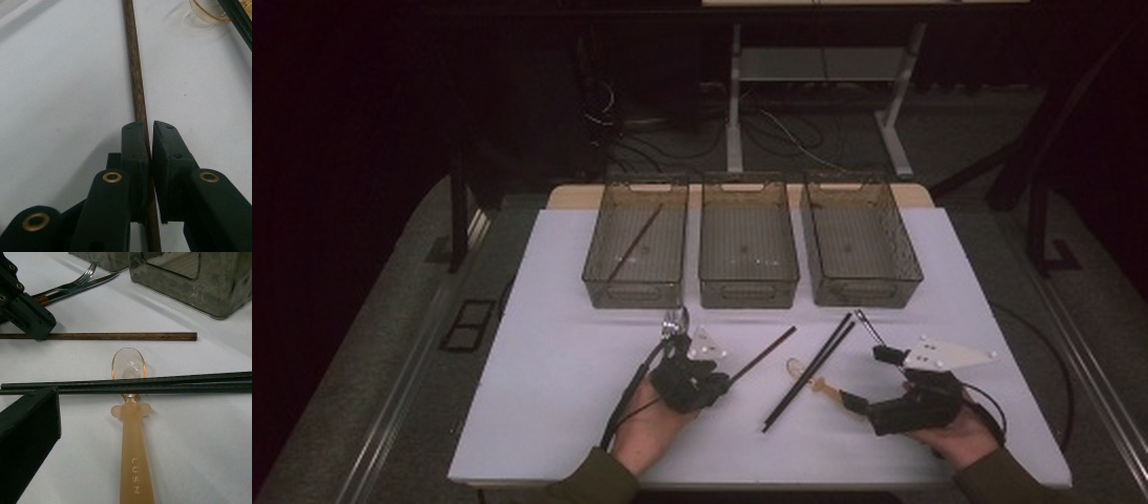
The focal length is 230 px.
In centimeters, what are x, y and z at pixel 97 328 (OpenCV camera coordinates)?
(-3.0, -5.2, 24.2)

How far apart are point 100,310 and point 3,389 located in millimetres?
140

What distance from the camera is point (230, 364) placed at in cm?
18.2

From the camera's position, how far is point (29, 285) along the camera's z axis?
0.338 metres

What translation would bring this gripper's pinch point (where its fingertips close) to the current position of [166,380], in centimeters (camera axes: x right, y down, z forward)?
(1.4, -0.7, 5.6)

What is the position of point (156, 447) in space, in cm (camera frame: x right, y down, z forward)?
(2.0, 4.5, 14.4)

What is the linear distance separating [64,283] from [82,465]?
10.70 inches

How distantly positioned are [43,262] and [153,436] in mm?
371

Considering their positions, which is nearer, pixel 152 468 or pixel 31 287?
pixel 152 468

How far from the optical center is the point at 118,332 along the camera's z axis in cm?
23.1

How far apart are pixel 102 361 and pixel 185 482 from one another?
0.397 ft

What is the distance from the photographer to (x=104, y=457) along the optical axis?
0.145 m

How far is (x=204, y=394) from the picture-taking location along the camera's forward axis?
16.6cm

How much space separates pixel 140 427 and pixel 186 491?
0.148 ft

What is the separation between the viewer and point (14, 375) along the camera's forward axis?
0.691 feet

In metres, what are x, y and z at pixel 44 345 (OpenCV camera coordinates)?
(-0.081, -0.033, 0.235)

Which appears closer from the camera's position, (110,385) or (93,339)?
(110,385)

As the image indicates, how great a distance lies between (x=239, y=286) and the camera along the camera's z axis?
0.672 ft

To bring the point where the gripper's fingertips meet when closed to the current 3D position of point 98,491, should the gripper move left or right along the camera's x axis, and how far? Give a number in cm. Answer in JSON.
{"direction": "left", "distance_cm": 3.2}

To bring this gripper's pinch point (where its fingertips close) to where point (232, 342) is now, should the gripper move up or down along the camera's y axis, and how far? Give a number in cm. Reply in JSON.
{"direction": "up", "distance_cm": 4.0}

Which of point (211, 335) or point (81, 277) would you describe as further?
point (81, 277)

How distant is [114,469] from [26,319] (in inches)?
6.37

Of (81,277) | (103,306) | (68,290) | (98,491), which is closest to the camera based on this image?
(98,491)

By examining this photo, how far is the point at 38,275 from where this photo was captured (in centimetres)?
35.8

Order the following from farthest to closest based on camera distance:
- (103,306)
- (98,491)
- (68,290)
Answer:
(68,290) → (103,306) → (98,491)

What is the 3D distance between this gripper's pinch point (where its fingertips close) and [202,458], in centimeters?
5.5

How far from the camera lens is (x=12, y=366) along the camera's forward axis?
21.9 centimetres
